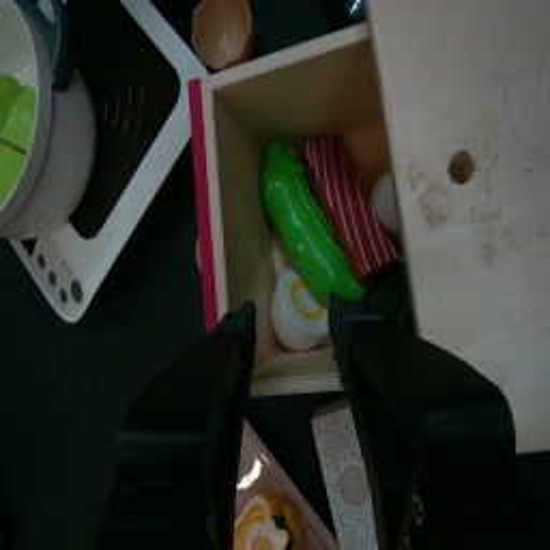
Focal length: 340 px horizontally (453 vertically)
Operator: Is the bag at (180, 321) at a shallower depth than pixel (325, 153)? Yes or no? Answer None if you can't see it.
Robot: None
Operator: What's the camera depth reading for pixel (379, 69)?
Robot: about 11.6cm
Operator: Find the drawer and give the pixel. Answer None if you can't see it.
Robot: (243, 250)
